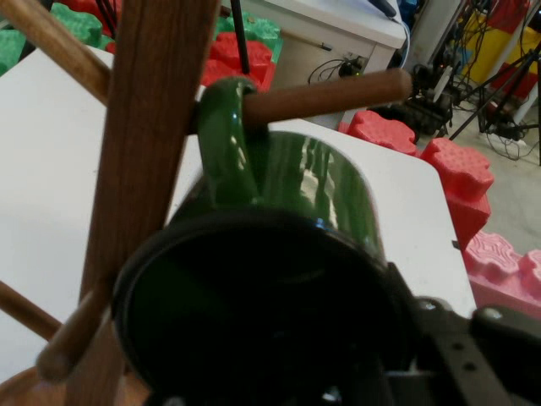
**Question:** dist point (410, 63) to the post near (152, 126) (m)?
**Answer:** about 2.199 m

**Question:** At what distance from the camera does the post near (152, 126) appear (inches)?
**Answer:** about 5.7 in

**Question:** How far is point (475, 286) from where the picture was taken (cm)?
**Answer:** about 103.9 cm

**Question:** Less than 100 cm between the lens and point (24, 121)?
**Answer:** yes

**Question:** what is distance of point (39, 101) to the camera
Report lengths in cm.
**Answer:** about 61.4 cm

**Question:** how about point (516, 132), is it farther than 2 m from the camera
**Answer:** yes

